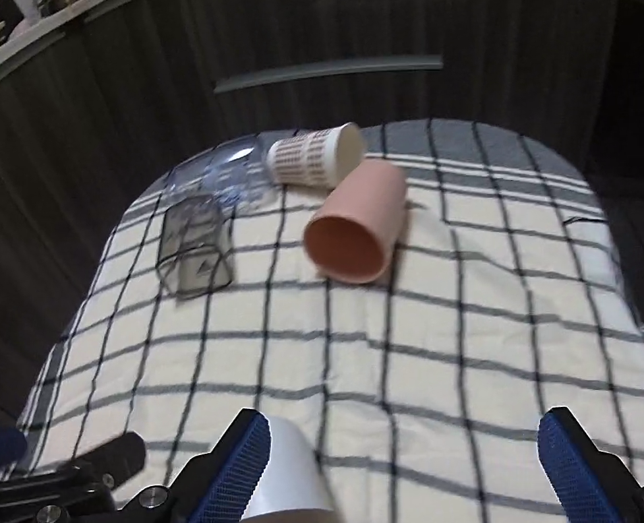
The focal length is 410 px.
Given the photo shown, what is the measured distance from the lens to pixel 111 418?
0.306m

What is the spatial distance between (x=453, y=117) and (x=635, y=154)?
46.4 centimetres

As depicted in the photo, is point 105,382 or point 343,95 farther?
point 343,95

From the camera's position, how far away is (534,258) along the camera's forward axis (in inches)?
12.92

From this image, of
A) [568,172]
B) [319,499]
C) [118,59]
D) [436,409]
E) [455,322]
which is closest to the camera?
[319,499]

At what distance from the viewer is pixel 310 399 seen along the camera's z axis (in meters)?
0.283

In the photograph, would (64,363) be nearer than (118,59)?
Yes

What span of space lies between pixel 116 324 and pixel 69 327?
0.081 metres

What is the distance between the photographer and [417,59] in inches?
34.23

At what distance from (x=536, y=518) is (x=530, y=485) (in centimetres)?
2.3

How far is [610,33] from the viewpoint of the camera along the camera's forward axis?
0.665 m

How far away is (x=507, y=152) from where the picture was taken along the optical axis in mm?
446

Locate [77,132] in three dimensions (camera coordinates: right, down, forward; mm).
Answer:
(-716, -376, 973)

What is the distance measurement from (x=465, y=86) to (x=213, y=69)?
643mm

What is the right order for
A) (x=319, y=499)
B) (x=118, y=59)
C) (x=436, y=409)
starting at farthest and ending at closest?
1. (x=118, y=59)
2. (x=436, y=409)
3. (x=319, y=499)

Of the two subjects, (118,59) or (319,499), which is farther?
(118,59)

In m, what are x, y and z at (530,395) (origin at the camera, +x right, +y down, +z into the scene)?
(0.143, 0.093, 0.245)

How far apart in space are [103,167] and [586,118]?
136.9 cm

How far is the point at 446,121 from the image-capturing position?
1.696 feet

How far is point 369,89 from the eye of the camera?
954 millimetres

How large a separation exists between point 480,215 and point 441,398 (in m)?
0.198

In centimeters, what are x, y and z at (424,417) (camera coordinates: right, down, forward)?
(6.7, 10.5, 25.5)

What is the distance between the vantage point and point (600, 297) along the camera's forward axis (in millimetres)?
282
